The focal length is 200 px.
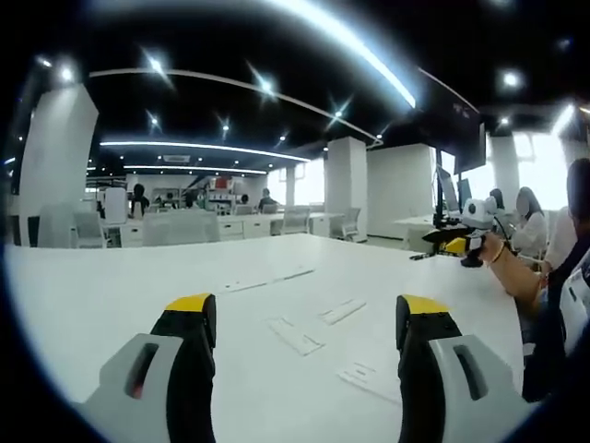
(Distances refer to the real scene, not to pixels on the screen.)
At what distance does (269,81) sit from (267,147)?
2763 millimetres

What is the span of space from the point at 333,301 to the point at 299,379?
0.872 feet

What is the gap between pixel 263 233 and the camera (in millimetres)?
2948

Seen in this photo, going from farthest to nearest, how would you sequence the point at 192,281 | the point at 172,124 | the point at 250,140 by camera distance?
the point at 250,140, the point at 172,124, the point at 192,281

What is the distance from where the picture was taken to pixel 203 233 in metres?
1.135

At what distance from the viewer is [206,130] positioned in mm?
3964

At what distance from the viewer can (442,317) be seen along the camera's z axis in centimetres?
7.2

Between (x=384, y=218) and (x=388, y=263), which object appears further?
(x=384, y=218)

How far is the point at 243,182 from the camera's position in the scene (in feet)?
19.590

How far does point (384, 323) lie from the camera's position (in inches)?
12.45

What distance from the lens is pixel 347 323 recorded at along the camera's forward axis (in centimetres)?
33.3

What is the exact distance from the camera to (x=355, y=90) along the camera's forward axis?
2764 millimetres

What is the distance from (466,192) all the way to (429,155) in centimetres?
334.0

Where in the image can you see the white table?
[111, 286]

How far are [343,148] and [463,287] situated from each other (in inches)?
176.53

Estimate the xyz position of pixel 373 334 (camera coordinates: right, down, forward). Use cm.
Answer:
(12.3, 20.2, 28.5)

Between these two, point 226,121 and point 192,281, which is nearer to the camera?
point 192,281

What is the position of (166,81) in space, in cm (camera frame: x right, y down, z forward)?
(-228.1, -228.3, 201.4)
